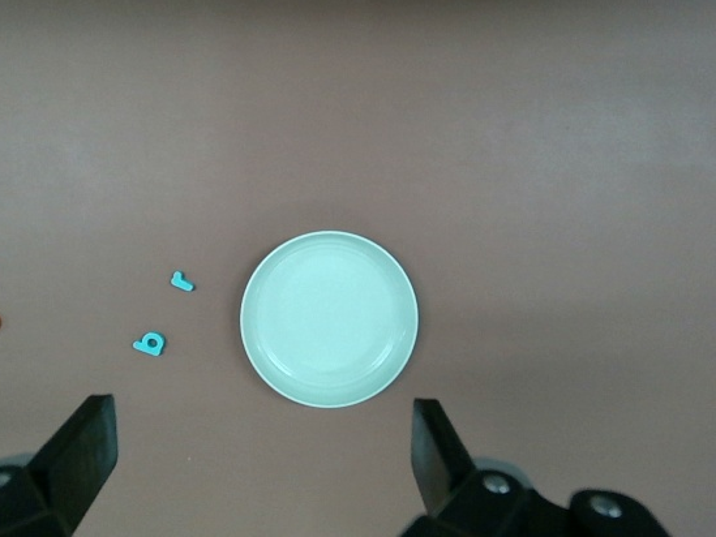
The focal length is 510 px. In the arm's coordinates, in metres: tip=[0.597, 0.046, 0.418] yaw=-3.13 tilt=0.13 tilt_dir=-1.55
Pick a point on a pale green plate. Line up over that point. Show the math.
Pale green plate: at (329, 308)
Going straight down, the gripper lands at: (289, 281)
Error right in the image ≈ 0.045 m
Error up in the image ≈ -0.032 m
Image right, in the arm's axes = (cos(yaw), sin(yaw)) = (cos(-3.13), sin(-3.13)) = (-1.000, -0.012)
Image up, in the arm's axes = (-sin(yaw), cos(yaw)) = (0.012, -1.000)
Move = error right · image right + error up · image up = 0.045 · (-1.000, -0.012) + (-0.032) · (0.012, -1.000) = (-0.045, 0.031) m
Target = tip + move = (0.597, 0.046) + (-0.045, 0.031) = (0.552, 0.077) m
Distance to move = √((-0.045)² + 0.031²) = 0.055 m
Lined up before moving (within 0.02 m)? 0.055 ≥ 0.02, so no
